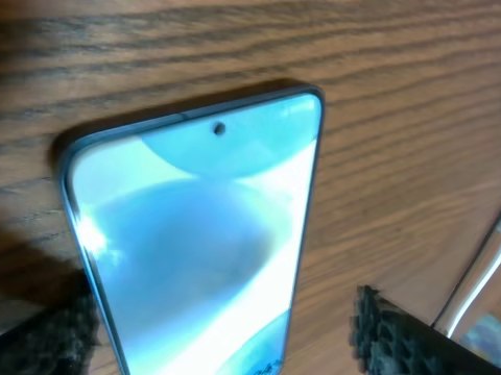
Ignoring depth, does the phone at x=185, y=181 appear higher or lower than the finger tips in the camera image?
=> In the camera image, the phone at x=185, y=181 appears higher than the finger tips.
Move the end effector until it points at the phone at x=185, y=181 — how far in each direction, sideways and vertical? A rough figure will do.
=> Just 1 cm to the left and 4 cm up.
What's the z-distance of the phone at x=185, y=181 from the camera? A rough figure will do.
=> Roughly 9 cm from the viewpoint.
